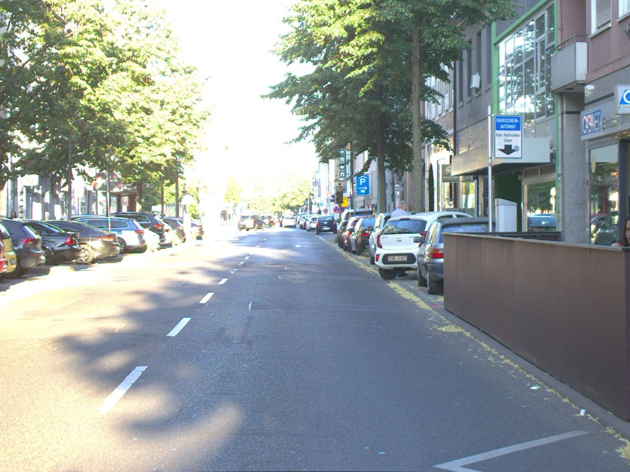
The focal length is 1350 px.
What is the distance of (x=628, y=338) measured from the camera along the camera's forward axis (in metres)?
10.1

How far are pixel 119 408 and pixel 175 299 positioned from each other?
1260 centimetres

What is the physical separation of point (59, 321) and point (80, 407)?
8.82 metres

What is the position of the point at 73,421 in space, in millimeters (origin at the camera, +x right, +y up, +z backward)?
(-1719, -1317, -9598)

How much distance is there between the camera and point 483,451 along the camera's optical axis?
8.84 meters

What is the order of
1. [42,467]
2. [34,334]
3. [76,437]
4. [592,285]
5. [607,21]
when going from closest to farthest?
[42,467]
[76,437]
[592,285]
[34,334]
[607,21]

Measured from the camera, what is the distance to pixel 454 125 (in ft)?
189

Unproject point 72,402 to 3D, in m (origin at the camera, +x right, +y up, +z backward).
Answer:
(-1.89, -1.29, -10.51)

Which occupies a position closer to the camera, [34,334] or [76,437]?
[76,437]

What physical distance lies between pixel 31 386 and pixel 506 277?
6696 mm

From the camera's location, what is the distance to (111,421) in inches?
375

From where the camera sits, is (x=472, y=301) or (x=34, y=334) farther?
(x=472, y=301)

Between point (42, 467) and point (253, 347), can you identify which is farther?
point (253, 347)

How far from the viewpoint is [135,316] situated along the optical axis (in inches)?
749

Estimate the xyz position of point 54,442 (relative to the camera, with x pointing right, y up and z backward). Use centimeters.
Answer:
(-169, -133, -875)

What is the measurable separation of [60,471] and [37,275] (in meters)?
24.9

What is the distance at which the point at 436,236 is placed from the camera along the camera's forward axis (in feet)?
88.5

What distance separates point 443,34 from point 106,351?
21.0m

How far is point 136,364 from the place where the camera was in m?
12.9

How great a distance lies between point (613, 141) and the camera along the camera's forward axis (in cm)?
3305

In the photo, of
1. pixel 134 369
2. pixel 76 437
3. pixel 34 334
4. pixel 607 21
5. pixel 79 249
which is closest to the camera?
pixel 76 437

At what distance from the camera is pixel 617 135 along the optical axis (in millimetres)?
28577

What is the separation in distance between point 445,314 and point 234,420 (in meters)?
10.9
